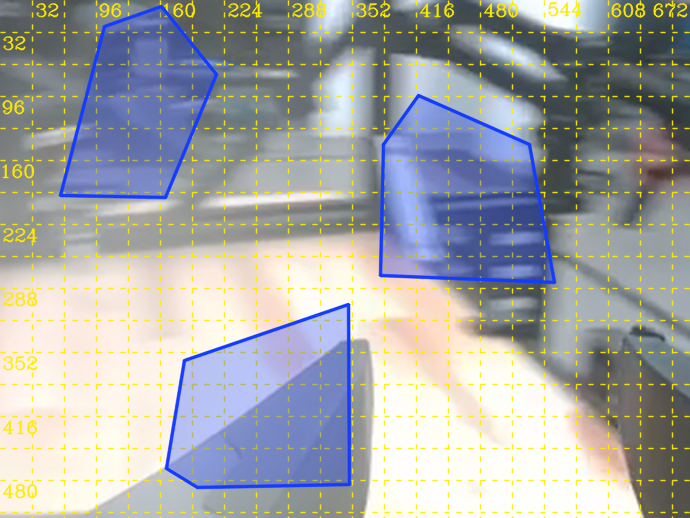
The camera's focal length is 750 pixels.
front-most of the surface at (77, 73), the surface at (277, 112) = the surface at (77, 73)
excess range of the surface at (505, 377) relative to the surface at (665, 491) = 437 mm
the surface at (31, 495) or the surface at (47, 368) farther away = the surface at (47, 368)
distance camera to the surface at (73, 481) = 421 mm
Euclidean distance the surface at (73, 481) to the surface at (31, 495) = 21 mm
